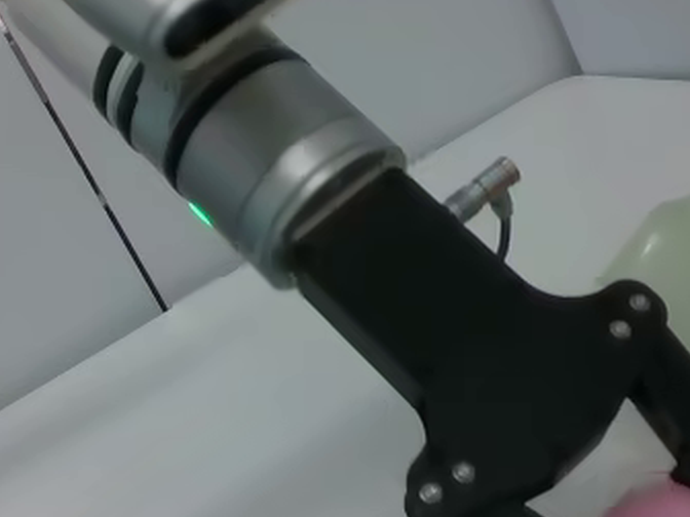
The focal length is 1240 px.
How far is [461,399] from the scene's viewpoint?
1.020 ft

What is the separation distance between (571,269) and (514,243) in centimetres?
6.9

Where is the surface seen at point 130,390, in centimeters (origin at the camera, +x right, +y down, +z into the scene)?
(-13.2, 8.1, 76.2)

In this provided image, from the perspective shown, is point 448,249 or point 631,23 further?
point 631,23

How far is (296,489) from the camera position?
564mm

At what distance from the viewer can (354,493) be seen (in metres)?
0.540

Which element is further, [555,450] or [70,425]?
[70,425]

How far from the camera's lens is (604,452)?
48.2 centimetres

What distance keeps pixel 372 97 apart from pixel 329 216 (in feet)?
1.919

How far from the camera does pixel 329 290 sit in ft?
1.071

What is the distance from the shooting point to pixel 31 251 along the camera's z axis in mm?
838

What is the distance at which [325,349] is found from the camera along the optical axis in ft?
2.255

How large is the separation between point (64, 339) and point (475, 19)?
14.84 inches

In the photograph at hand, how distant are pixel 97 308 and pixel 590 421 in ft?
1.968

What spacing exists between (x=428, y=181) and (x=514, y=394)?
0.563m

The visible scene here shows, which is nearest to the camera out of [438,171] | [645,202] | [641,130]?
[645,202]

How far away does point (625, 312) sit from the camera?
0.321 metres

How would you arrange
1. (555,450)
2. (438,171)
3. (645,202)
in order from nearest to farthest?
(555,450), (645,202), (438,171)

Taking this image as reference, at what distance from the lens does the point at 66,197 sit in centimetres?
84.4

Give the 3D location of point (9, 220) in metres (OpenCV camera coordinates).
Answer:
(-0.225, -0.025, 0.829)

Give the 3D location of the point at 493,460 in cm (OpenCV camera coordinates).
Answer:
(3.6, 4.9, 30.4)

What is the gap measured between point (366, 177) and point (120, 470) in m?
0.375
